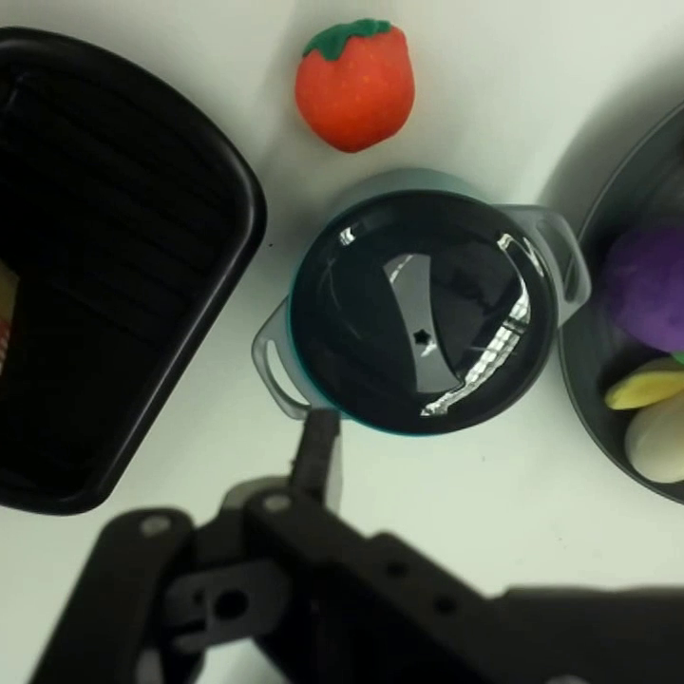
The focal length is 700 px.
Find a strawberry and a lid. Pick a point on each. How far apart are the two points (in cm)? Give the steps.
Strawberry: pixel (354, 90), depth ≈ 29.8 cm
Lid: pixel (373, 323), depth ≈ 29.1 cm
Offset in the image plane ≈ 10.0 cm
Depth offset = 29.8 − 29.1 = 0.7 cm
Total distance = √(offset in the image plane² + depth offset²) = √(10.0² + 0.7²) = 10.0 cm
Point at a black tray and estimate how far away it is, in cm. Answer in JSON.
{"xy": [236, 247], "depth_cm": 34.3}
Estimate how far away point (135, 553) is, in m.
0.102
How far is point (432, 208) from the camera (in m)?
0.276
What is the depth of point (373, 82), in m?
0.298
